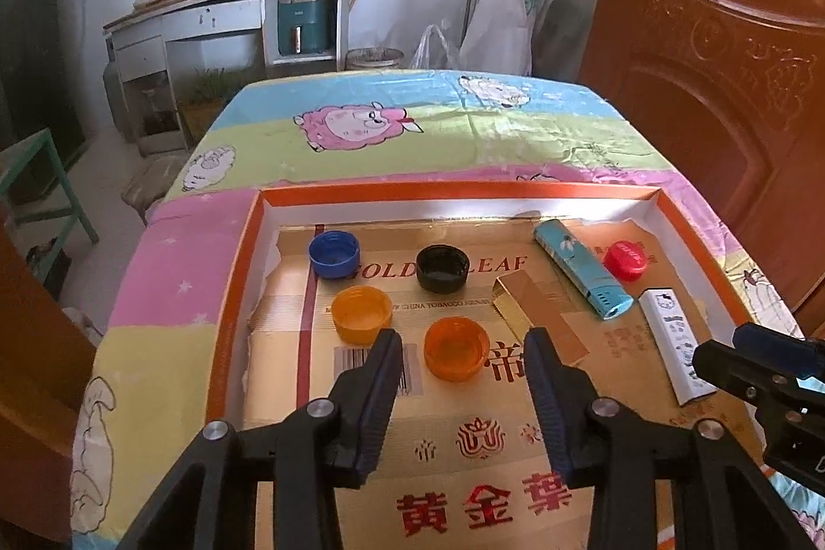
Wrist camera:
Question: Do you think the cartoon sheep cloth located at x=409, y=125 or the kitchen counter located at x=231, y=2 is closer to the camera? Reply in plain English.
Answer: Out of the cartoon sheep cloth located at x=409, y=125 and the kitchen counter located at x=231, y=2, closest to the camera is the cartoon sheep cloth.

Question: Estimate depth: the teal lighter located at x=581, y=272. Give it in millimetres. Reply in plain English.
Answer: The teal lighter located at x=581, y=272 appears at a camera distance of 215 millimetres.

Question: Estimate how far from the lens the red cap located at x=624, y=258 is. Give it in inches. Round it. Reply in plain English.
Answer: The z-distance from the camera to the red cap located at x=624, y=258 is 9 inches.

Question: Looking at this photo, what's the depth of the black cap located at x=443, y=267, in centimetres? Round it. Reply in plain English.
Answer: The camera is separated from the black cap located at x=443, y=267 by 21 centimetres.

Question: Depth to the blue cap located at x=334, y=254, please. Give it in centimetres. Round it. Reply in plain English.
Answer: Seen from the camera, the blue cap located at x=334, y=254 lies at a depth of 21 centimetres.

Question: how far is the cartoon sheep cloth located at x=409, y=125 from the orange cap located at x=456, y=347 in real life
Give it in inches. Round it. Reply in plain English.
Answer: The straight-line distance between the orange cap located at x=456, y=347 and the cartoon sheep cloth located at x=409, y=125 is 10 inches.

